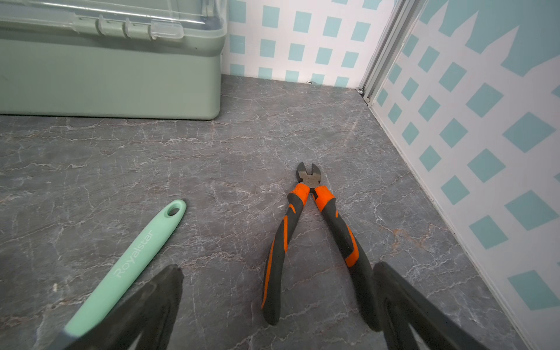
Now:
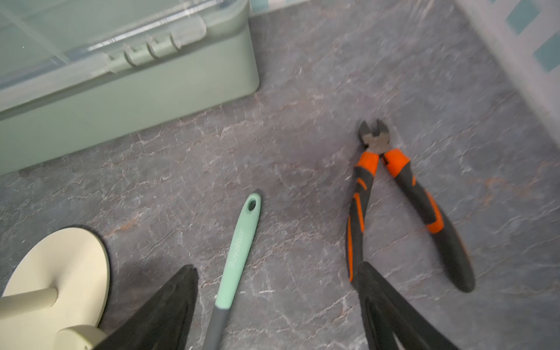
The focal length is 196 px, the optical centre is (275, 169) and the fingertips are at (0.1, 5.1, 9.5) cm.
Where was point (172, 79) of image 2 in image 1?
[134, 70]
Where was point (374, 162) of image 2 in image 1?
[306, 192]
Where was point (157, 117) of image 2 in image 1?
[100, 107]
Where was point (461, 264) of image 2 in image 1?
[377, 307]
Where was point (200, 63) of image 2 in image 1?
[168, 66]
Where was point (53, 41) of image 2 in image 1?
out of view
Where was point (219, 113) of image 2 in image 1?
[171, 126]
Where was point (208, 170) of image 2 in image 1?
[135, 169]
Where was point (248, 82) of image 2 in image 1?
[209, 106]
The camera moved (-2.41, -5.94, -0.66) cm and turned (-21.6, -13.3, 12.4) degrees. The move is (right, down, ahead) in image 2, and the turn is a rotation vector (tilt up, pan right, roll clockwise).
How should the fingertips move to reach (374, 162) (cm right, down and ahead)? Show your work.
Match in image 1: (306, 192)
Lens distortion: small
Corrected for the turn = (306, 192) rotated by (21.6, 13.3, -12.4) degrees = (354, 102)
Disparity in y = 102 - 162 = -60 px
Pixels from centre = 102 - 169 = -67 px
Depth = (focal length * move down - pixels from centre * move ahead) / disparity = (196 * (-5.94) - (-67) * (-0.66)) / (-60) = (-1164.24 - 44.22) / (-60) = -1208.46 / (-60) = 20.1 cm
Right of the camera = (x - centre x) * depth / focal length = (374 - 275) * 20.1 / 196 = 10.2 cm
Down from the camera = (y - centre y) * depth / focal length = (162 - 169) * 20.1 / 196 = -0.7 cm
From the fingertips = (right, down, depth) - fingertips = (10.2, -0.7, 20.1) - (0.1, 5.1, 9.5) = (10.1, -5.8, 10.6) cm
If I closed now, would that point be between the fingertips? no
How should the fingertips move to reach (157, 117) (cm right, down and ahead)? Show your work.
Match in image 1: (100, 107)
Lens distortion: small
Corrected for the turn = (100, 107) rotated by (21.6, 13.3, -12.4) degrees = (133, 69)
Disparity in y = 69 - 117 = -48 px
Pixels from centre = 69 - 169 = -100 px
Depth = (focal length * move down - pixels from centre * move ahead) / disparity = (196 * (-5.94) - (-100) * (-0.66)) / (-48) = (-1164.24 - 66) / (-48) = -1230.24 / (-48) = 25.6 cm
Right of the camera ~ -15.5 cm
Down from the camera ~ -6.3 cm
From the fingertips = (right, down, depth) - fingertips = (-15.5, -6.3, 25.6) - (0.1, 5.1, 9.5) = (-15.6, -11.4, 16.1) cm
If I closed now, would that point be between the fingertips? no
